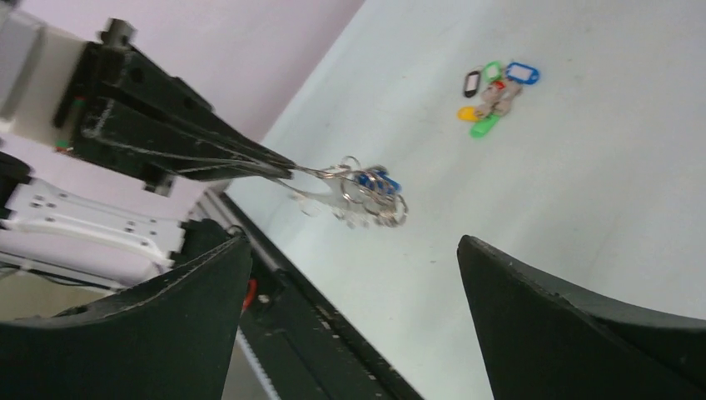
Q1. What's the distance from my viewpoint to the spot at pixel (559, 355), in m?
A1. Approximately 0.073 metres.

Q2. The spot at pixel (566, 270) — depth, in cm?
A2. 36.7 centimetres, roughly.

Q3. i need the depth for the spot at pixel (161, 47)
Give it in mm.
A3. The depth is 682 millimetres.

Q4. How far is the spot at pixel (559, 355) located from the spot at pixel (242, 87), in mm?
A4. roughly 846 millimetres

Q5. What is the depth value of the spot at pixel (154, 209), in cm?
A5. It's about 80.2 centimetres away.

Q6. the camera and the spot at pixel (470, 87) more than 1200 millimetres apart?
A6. no

